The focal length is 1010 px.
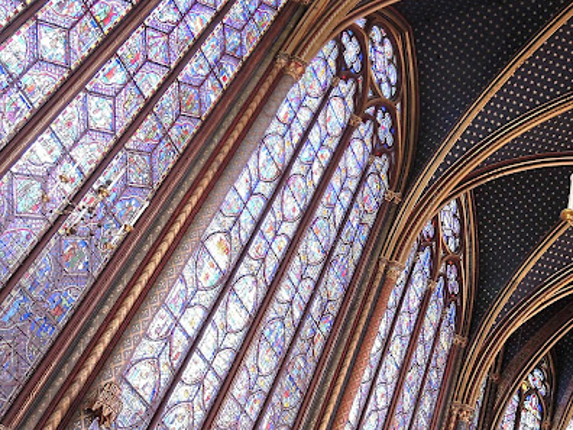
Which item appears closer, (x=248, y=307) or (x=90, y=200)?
(x=90, y=200)

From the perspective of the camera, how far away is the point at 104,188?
10.5 metres

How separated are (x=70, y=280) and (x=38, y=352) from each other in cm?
82

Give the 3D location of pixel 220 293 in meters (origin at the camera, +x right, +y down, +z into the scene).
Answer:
(-0.78, 0.93, 12.01)

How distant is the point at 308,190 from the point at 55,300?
5.01 meters

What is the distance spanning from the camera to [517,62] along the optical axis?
16206 mm

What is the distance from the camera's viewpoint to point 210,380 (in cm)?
1186

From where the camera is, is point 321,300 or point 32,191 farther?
point 321,300

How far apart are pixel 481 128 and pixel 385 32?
2.37 meters

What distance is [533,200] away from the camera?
61.5 ft

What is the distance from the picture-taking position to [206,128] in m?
12.1

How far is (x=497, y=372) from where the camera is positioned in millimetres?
20405

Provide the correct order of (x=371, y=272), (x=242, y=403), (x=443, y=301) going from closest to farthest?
1. (x=242, y=403)
2. (x=371, y=272)
3. (x=443, y=301)

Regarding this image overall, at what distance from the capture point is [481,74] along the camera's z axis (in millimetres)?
16672

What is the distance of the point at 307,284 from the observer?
14.0 m

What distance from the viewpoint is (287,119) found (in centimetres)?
1374

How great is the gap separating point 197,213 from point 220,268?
94 cm

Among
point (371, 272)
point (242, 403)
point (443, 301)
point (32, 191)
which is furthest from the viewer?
point (443, 301)

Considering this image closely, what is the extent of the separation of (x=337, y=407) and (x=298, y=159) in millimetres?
3482

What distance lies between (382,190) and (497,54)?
287cm

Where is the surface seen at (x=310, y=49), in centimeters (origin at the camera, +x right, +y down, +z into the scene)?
(32, -220, 1354)

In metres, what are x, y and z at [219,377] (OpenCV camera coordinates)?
(-0.80, 1.93, 12.02)

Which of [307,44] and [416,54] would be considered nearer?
[307,44]
